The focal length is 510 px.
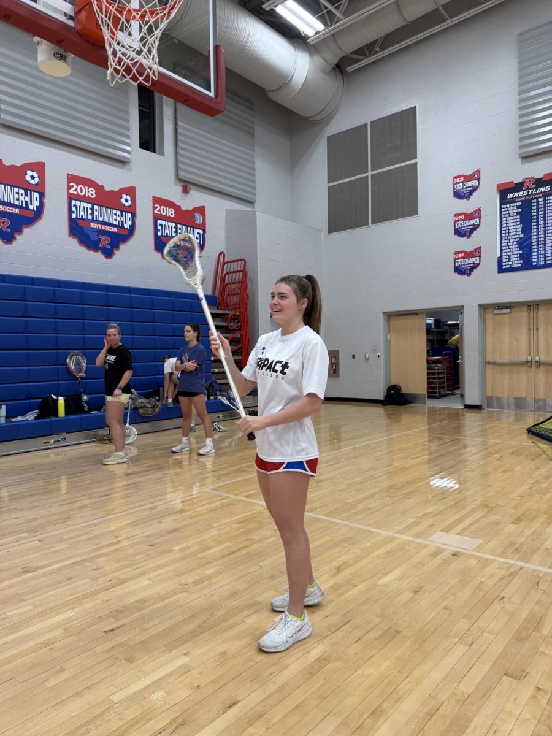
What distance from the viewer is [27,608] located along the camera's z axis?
2.64 metres

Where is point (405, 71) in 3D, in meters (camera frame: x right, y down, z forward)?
(2.99, -6.84, 11.79)

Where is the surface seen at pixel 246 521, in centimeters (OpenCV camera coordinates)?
(-23, 118, 392)

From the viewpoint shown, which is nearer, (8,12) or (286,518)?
(286,518)

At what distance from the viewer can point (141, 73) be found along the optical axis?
17.4ft

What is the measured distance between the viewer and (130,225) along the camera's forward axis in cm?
988

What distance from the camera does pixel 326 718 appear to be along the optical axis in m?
1.77

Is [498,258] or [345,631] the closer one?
[345,631]

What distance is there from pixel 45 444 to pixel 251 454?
3.09 m

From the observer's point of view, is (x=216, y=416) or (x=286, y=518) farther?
(x=216, y=416)

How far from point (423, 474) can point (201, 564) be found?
2.97 meters

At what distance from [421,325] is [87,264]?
7.43m

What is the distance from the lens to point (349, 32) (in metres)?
11.1

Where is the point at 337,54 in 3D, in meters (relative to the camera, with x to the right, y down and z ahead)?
(1.39, -7.15, 11.66)

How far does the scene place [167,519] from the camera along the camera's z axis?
400 cm

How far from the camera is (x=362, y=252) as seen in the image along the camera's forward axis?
1266 centimetres

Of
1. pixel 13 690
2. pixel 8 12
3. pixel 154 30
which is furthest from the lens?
pixel 154 30

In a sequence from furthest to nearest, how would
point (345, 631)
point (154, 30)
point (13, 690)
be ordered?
point (154, 30) → point (345, 631) → point (13, 690)

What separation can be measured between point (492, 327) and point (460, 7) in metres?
6.79

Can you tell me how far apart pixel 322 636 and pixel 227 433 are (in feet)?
19.5

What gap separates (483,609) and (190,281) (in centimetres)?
238

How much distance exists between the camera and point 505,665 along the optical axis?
207cm

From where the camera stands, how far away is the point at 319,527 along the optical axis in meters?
3.77
